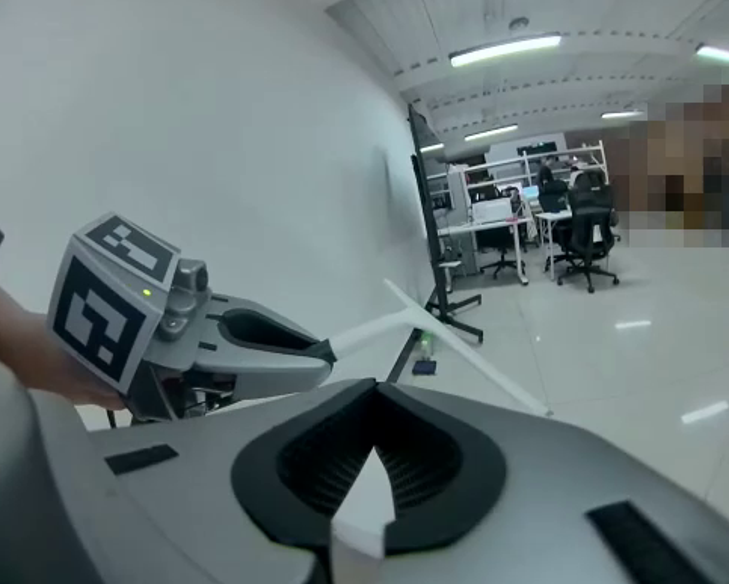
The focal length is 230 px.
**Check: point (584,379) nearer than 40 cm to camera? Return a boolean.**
False

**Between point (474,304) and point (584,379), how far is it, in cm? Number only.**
128.3

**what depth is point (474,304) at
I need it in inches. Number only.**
81.9

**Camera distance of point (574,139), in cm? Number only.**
324.9

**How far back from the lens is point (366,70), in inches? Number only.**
54.7

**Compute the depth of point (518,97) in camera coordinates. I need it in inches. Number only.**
104.7

